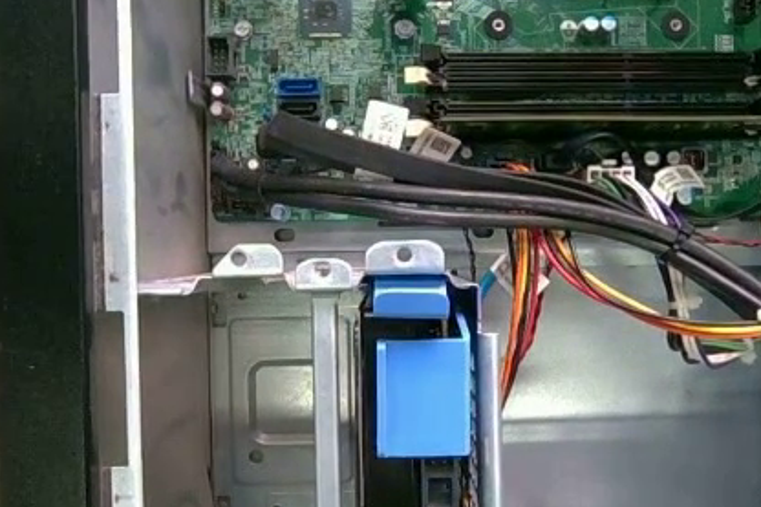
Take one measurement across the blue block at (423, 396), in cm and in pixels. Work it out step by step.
Real size ≈ 2.5 cm
Endpoints: (423, 342), (425, 457)
Size in the image = sqrt((425 - 423)^2 + (457 - 342)^2) = 115 px
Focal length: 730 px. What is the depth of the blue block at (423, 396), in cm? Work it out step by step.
Depth = focal length * real size / size in the image = 730 * 2.5 / 115 = 15.9 cm
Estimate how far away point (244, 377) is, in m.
0.310
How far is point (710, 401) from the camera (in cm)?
32.1
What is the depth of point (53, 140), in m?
0.140
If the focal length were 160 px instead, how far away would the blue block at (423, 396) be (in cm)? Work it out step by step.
Depth = focal length * real size / size in the image = 160 * 2.5 / 115 = 3.5 cm
